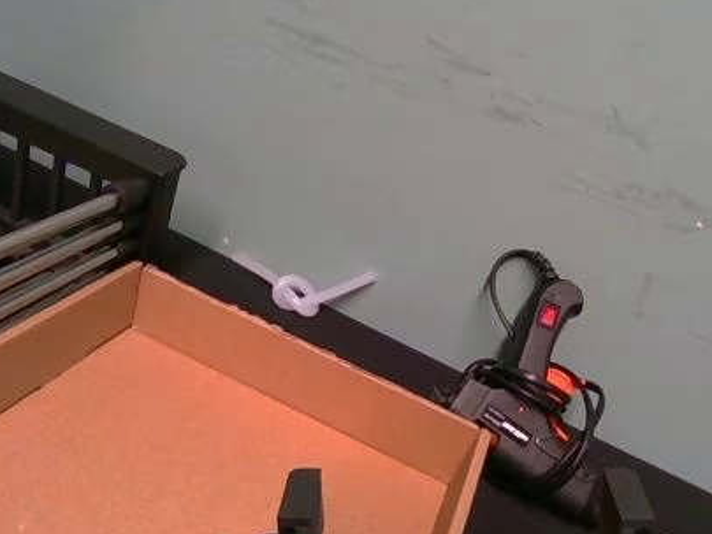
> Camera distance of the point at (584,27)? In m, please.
I'd say 0.343 meters.
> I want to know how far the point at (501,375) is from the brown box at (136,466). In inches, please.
I get 7.1 inches.
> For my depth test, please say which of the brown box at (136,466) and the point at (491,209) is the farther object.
The point at (491,209) is further away.
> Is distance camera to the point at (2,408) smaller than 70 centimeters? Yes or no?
yes
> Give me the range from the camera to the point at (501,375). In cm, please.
It's 35.8 centimeters away.
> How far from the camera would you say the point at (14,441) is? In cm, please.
It's 30.1 centimeters away.
